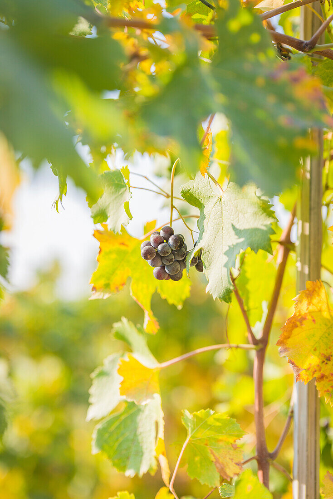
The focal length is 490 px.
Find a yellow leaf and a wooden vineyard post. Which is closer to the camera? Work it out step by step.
Yellow leaf: pixel (135, 268), depth ≈ 68.7 cm
Wooden vineyard post: pixel (303, 274), depth ≈ 60.1 cm
Comparison: 60.1 < 68.7
Closer to the camera: wooden vineyard post
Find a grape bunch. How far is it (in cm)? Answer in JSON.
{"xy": [168, 254], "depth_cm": 59.0}
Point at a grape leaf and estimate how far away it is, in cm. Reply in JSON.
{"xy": [262, 101], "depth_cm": 37.0}
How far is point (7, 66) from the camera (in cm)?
34.2
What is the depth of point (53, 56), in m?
0.352
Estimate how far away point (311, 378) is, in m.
0.534
